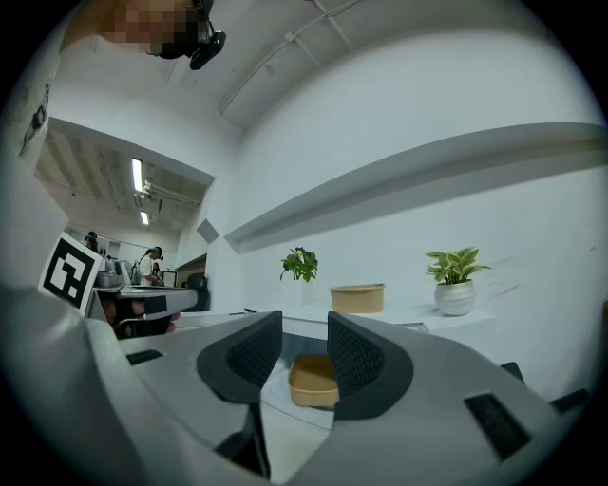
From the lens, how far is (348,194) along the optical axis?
0.665 m

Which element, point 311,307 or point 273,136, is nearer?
point 311,307

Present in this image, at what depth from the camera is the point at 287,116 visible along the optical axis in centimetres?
100.2

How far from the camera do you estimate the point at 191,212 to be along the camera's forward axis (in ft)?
11.371

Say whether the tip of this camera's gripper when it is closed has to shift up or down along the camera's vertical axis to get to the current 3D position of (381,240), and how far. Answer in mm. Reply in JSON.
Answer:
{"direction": "up", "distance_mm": 55}

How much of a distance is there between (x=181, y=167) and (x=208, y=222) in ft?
2.379

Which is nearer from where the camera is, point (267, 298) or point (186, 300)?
point (186, 300)

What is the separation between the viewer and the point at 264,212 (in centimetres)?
84.9

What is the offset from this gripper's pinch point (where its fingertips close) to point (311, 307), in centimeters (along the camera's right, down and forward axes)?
(3.2, 11.0, 22.8)

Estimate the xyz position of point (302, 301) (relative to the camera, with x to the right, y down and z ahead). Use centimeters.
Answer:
(0.4, 15.0, 33.9)

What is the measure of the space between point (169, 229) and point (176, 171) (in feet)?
13.735

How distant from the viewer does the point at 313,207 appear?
2.607ft

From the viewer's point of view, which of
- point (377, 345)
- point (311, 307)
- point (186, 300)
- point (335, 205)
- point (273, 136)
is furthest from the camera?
point (273, 136)

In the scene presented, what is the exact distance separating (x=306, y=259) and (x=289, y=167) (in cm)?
62.9

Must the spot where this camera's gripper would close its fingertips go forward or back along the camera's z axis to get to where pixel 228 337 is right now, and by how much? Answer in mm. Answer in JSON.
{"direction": "back", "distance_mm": 44}

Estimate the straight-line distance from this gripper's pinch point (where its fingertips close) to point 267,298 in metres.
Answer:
0.915

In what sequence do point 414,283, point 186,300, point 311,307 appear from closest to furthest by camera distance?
1. point 186,300
2. point 311,307
3. point 414,283

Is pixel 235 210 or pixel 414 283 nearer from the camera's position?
pixel 414 283

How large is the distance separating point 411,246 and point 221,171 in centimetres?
186.0

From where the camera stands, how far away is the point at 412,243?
0.463m

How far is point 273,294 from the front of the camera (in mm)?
894

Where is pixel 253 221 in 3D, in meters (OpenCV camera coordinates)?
(-0.333, -0.136, 0.962)

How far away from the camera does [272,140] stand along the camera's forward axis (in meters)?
1.039

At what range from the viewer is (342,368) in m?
0.078

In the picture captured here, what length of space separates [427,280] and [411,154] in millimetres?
458

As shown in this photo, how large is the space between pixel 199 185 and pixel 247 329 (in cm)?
392.1

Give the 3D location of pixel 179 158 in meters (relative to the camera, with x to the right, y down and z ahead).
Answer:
(-1.235, -0.844, 1.062)
